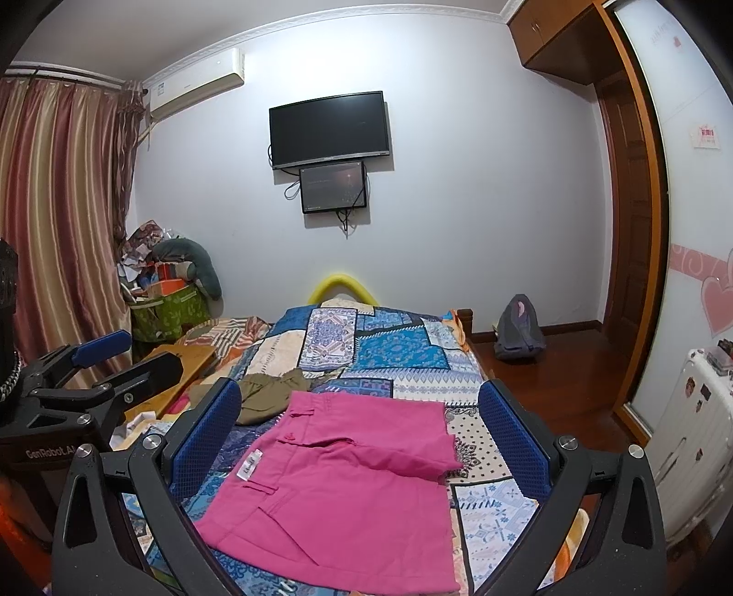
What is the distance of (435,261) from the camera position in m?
1.743

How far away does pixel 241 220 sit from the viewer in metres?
1.747

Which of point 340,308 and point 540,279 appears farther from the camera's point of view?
point 540,279

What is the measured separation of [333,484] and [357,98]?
1.835 meters

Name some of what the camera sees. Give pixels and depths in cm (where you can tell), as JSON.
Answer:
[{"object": "grey backpack", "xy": [518, 335], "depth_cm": 153.9}, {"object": "white suitcase", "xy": [697, 436]}]

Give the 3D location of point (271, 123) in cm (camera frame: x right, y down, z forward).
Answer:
(-54.7, -114.2, 147.5)

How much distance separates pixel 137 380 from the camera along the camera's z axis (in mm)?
102

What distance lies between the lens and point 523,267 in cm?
170.4

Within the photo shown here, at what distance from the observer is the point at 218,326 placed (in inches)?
51.11

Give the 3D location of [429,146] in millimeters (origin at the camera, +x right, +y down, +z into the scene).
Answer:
(436, -972, 1517)

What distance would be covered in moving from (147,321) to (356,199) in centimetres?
158.2

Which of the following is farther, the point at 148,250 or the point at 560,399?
the point at 148,250

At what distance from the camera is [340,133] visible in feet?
4.851

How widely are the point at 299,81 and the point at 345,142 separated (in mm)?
601

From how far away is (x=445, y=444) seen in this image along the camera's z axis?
42.8 cm

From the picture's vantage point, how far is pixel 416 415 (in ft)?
1.764

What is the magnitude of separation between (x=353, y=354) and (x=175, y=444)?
792mm

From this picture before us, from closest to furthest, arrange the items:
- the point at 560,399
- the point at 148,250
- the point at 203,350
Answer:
the point at 203,350
the point at 560,399
the point at 148,250
